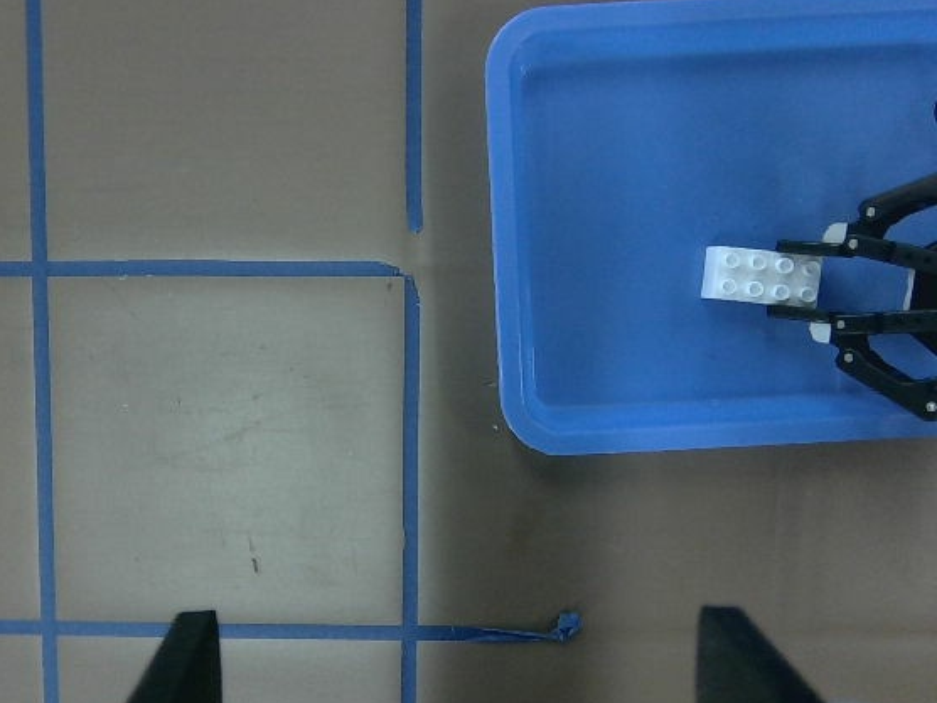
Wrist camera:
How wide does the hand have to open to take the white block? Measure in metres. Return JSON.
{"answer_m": 0.033}
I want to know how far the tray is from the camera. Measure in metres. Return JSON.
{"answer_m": 0.488}
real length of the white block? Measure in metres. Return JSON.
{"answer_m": 0.067}
